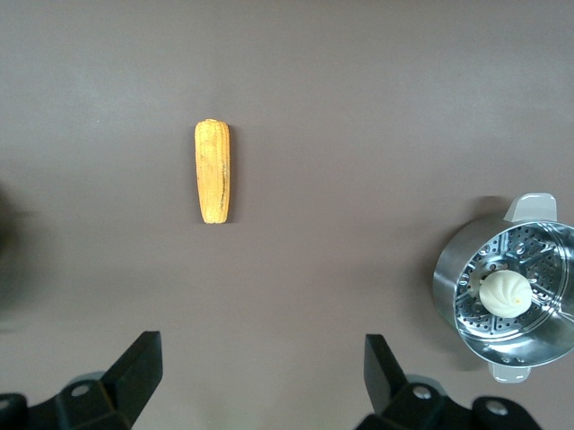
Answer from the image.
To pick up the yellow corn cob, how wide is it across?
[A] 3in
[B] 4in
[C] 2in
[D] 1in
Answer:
C
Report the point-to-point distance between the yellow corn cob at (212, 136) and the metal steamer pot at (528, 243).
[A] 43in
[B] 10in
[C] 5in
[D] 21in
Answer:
D
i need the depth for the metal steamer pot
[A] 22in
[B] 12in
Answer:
A
